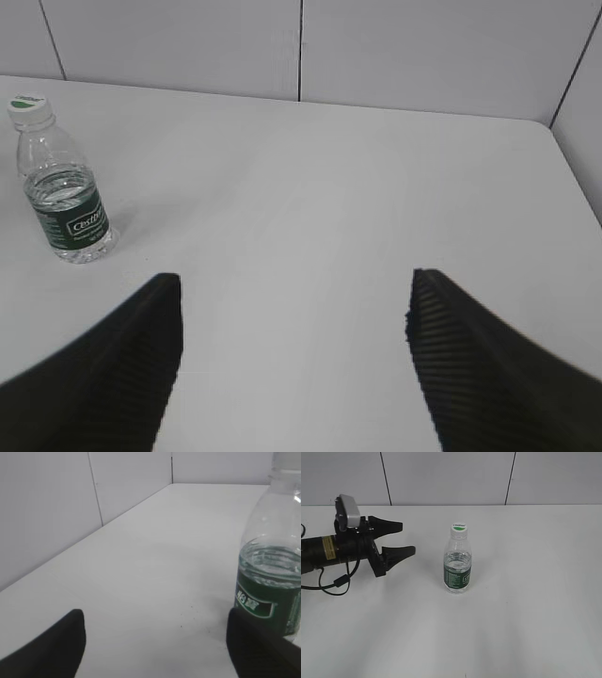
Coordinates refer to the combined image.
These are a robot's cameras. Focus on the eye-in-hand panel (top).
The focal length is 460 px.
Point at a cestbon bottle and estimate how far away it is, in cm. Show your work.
Position in the image: (65, 184)
Edges: (15, 97), (96, 259)
Size in pixels = √((96 − 15)² + (259 − 97)²) = 181 px
True size ≈ 17.4 cm
Distance from the camera = focal length × true size / size in pixels = 460 × 17.4 / 181 = 44.2 cm
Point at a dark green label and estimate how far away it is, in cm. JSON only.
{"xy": [78, 225], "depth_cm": 44.5}
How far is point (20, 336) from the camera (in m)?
0.413
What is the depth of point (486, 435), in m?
0.079
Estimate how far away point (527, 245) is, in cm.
53.3
